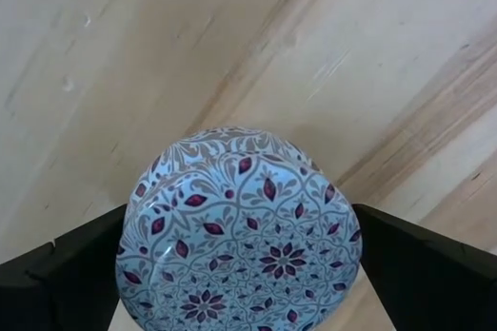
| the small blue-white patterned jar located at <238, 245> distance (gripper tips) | 1.5 in |
